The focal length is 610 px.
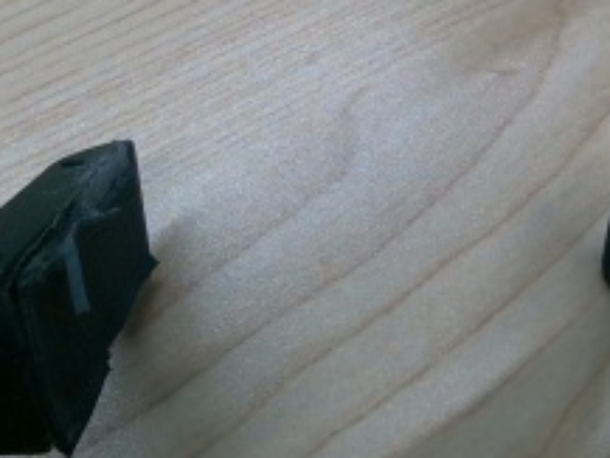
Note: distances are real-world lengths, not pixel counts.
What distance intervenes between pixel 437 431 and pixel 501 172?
4.8 cm

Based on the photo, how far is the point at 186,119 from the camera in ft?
0.391

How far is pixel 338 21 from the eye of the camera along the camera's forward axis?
12.7 cm

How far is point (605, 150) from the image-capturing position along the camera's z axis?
0.114 meters

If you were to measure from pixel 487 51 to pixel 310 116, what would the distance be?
0.040m

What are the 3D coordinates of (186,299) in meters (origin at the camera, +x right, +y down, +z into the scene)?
(-0.020, 0.012, 0.106)

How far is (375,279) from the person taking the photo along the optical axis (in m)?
0.106

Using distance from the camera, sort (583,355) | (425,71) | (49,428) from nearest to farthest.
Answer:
(49,428), (583,355), (425,71)

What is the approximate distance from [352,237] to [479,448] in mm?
40

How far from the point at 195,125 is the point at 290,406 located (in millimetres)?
55

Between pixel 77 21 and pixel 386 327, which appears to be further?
pixel 77 21

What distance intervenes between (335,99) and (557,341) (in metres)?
0.060

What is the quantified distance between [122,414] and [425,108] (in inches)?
3.04

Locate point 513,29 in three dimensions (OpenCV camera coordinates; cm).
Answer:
(4.4, -4.3, 12.5)

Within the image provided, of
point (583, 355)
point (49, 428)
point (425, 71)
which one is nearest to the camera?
point (49, 428)

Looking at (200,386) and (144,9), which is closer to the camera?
(200,386)

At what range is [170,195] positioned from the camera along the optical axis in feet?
0.372

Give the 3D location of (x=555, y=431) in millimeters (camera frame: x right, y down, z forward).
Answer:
(40, 32, 96)

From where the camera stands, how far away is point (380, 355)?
0.333 feet

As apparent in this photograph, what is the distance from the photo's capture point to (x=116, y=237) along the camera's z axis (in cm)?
8.4

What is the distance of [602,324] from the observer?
10.2 cm

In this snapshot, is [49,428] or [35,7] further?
[35,7]

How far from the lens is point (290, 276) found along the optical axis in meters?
0.107
